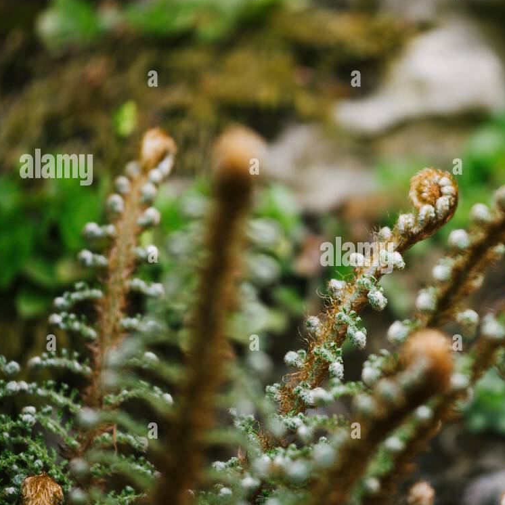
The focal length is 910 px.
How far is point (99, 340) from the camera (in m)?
0.47
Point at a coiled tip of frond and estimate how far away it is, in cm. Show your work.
Pixel: (237, 157)
Edges: (230, 187), (245, 127)
Span in pixels = √((245 - 230)² + (187 - 127)²) = 62 px
True span ≈ 2.3 cm
Distance from the camera = focal length × true span / span in pixels = 910 × 2.3 / 62 = 33.8 cm
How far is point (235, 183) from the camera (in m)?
0.34
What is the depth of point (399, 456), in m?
0.40
